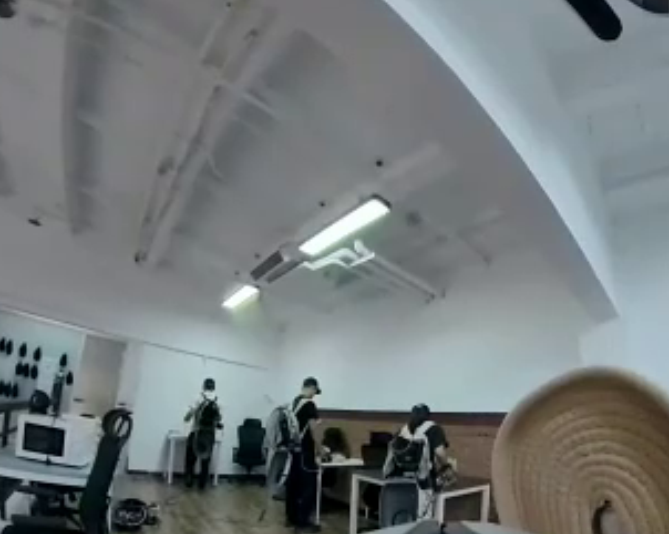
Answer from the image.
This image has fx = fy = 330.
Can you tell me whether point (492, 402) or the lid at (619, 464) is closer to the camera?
The lid at (619, 464).
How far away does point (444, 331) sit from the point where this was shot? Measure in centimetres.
353.2 cm.
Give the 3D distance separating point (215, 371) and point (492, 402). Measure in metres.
4.824 m.
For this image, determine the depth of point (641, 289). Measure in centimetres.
197.1 cm.
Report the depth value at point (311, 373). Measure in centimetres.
544.4 cm.
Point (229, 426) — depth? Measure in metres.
5.597 m.
